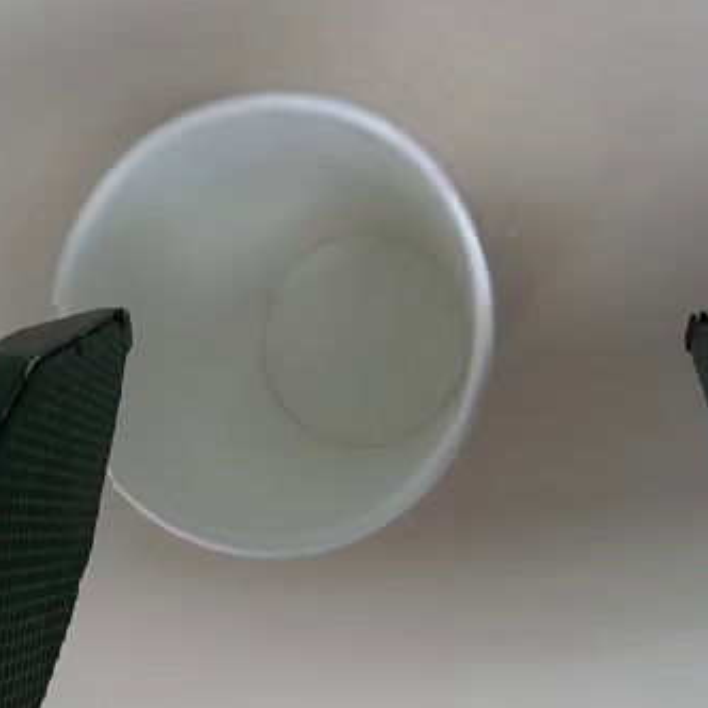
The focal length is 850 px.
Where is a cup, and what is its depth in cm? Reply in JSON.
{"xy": [286, 248], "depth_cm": 20.2}
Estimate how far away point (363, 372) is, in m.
0.20
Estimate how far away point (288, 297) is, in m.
0.21
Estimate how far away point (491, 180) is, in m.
0.21
